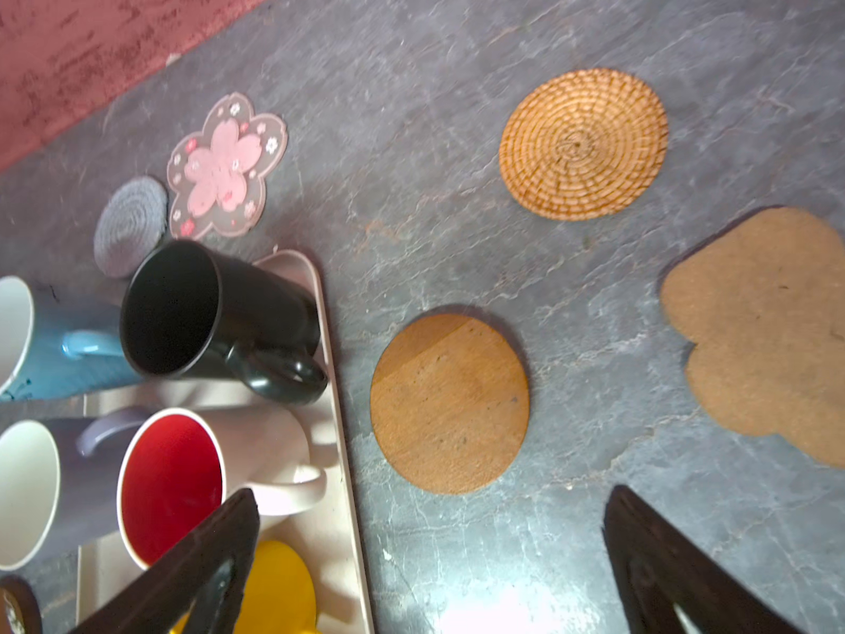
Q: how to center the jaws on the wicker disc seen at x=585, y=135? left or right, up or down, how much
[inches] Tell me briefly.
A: 4.3 in right and 3.1 in up, roughly.
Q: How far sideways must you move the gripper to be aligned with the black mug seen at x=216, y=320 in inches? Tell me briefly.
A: About 4.7 in left, I think.
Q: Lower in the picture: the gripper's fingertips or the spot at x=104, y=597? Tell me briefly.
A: In the picture, the spot at x=104, y=597 appears lower than the gripper's fingertips.
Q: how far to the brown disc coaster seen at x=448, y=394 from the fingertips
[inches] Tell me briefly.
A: 5.7 in from the fingertips.
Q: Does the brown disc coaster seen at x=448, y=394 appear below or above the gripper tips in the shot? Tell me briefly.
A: The brown disc coaster seen at x=448, y=394 appears above the gripper tips in the shot.
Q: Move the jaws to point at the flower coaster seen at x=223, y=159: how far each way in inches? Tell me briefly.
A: Translate 8.3 in left and 2.1 in up.
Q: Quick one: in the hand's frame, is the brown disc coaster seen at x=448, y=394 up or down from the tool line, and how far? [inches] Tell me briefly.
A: It's 2.6 in down in the gripper's frame.
